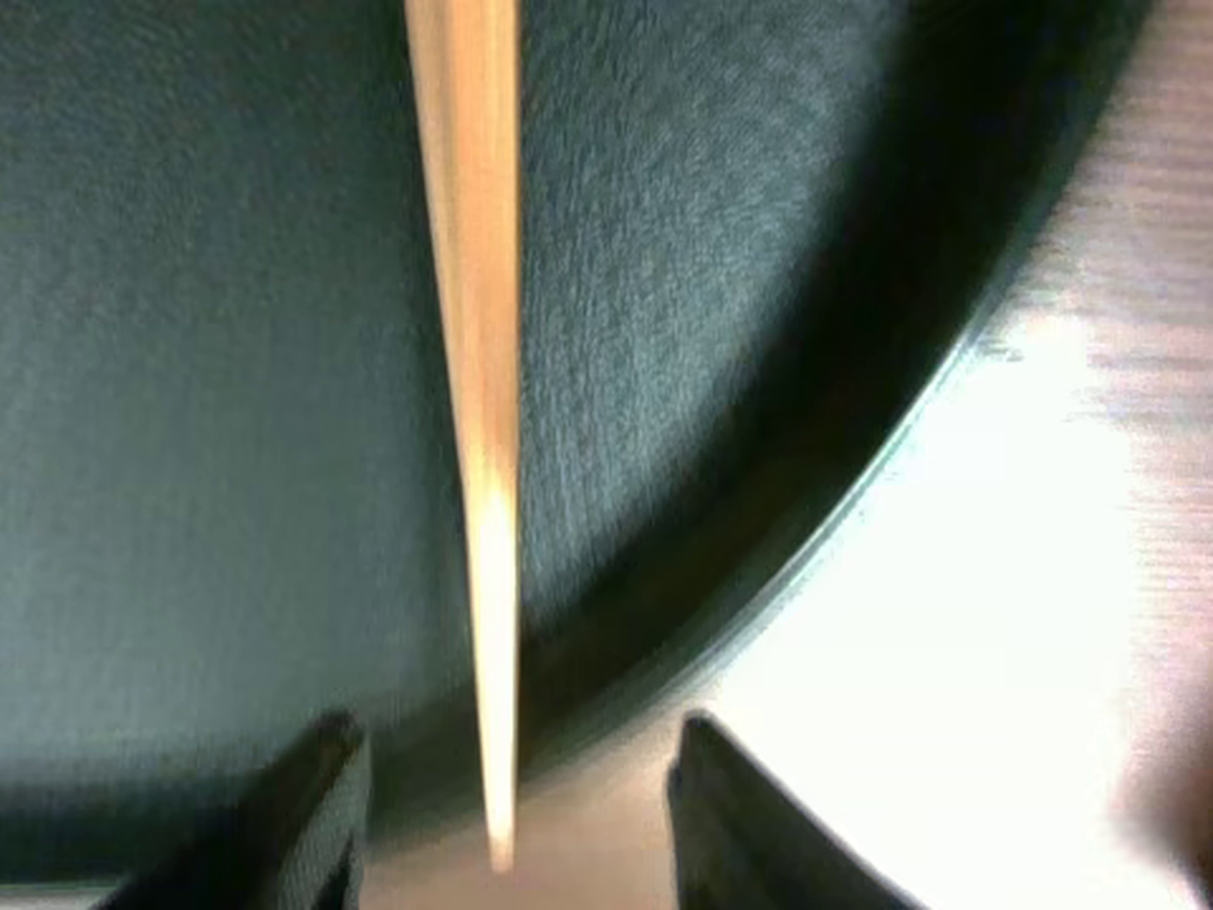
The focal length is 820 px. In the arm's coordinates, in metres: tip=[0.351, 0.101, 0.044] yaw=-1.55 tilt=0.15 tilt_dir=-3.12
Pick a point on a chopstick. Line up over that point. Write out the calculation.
Chopstick: at (456, 135)
Spot straight below the gripper: (514, 508)
Error right in the picture ~ -0.007 m
Error up in the picture ~ 0.058 m
Picture right, in the arm's axes = (cos(yaw), sin(yaw)) = (cos(-1.55), sin(-1.55)) = (0.021, -1.000)
Picture up, in the arm's axes = (-sin(yaw), cos(yaw)) = (1.000, 0.021)
Move = error right * picture right + error up * picture up = -0.007 * (0.021, -1.000) + 0.058 * (1.000, 0.021) = (0.058, 0.008) m
Goal = tip + move = (0.351, 0.101) + (0.058, 0.008) = (0.409, 0.109) m
Distance to move = sqrt(0.058**2 + 0.008**2) = 0.059 m
Lined up before moving (within 0.02 m)? 0.059 >= 0.02, so no
